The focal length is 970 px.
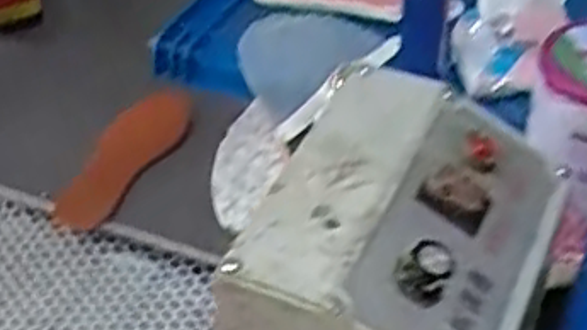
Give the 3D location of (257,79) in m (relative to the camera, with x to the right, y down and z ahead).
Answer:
(-0.043, -0.102, 1.153)

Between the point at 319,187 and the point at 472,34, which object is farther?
the point at 472,34

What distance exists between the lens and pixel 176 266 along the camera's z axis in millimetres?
998

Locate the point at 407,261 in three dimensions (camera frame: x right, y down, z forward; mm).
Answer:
(55, 47, 473)

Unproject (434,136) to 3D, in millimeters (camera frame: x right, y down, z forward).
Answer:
(78, -16, 542)

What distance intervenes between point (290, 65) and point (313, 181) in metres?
0.670

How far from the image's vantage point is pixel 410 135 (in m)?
0.533

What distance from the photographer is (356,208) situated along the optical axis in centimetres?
50.3

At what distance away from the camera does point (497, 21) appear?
42.59 inches

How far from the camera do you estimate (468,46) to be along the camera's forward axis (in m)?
1.114

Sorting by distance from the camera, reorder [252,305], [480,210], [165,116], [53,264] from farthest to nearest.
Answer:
[165,116]
[53,264]
[480,210]
[252,305]

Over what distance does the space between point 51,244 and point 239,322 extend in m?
0.563

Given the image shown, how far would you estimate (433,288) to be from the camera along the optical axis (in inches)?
18.85

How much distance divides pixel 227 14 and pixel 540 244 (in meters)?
0.785

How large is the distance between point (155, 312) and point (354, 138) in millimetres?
497

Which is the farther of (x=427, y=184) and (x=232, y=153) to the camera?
(x=232, y=153)

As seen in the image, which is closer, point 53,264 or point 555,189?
point 555,189

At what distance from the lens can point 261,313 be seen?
0.472 m

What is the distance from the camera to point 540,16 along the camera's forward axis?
1099mm

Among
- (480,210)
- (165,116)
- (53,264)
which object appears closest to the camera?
(480,210)

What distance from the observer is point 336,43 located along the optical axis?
1.213 m

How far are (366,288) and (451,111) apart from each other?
139 millimetres

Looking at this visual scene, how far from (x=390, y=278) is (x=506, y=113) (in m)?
0.697
